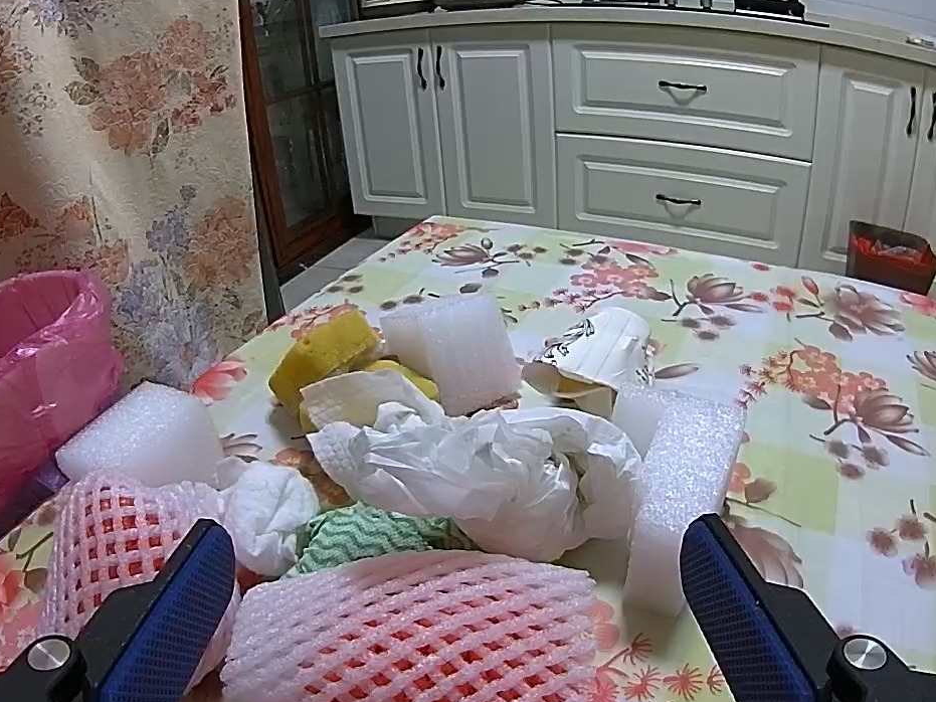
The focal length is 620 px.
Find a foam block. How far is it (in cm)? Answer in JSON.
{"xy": [156, 436], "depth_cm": 26.5}
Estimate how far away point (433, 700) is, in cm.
16.2
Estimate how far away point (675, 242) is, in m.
1.679
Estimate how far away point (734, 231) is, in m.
1.578
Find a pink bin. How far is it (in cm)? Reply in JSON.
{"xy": [11, 368], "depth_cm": 29.1}
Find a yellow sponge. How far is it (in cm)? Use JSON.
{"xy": [341, 341], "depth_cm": 33.4}
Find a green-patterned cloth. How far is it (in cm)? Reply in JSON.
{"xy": [352, 532], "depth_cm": 24.2}
